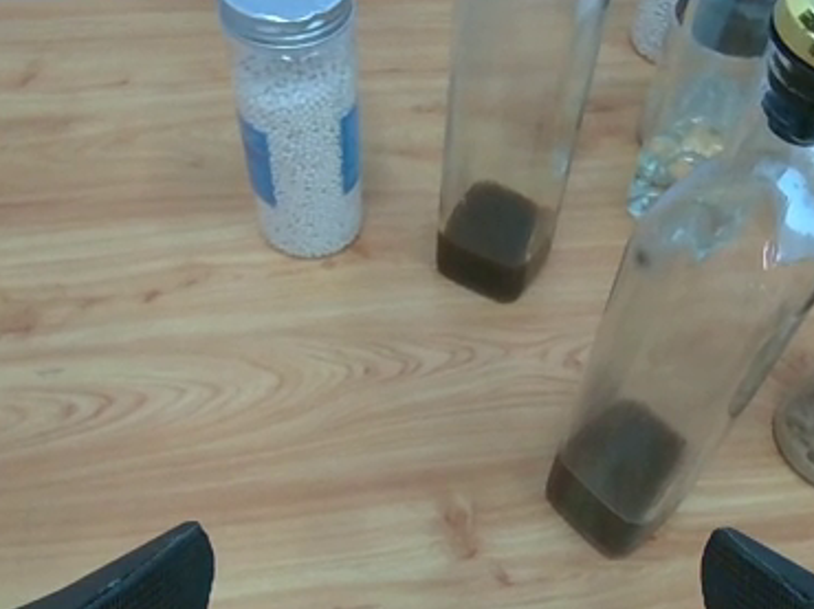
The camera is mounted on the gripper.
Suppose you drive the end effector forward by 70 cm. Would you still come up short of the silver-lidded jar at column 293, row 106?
No
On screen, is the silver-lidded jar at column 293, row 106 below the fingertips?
No
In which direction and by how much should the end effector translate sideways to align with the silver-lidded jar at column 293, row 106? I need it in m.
0.08 m to the left
